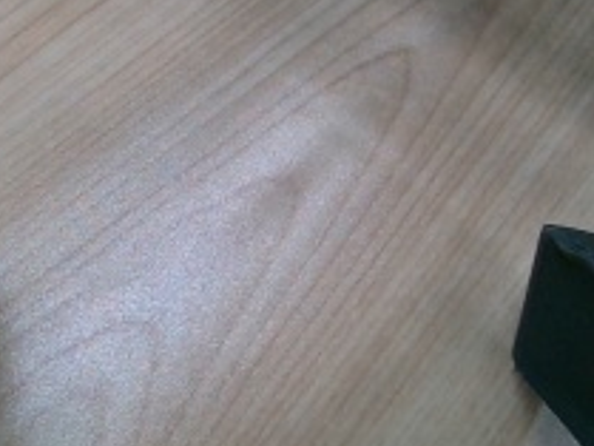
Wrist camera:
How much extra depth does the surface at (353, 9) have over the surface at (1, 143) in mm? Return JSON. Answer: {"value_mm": 30}
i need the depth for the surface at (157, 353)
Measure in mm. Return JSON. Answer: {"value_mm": 108}
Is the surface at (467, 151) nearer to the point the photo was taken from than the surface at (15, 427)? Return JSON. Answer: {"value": false}
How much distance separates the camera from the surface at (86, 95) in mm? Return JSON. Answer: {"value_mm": 132}
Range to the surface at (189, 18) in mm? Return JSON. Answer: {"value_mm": 145}
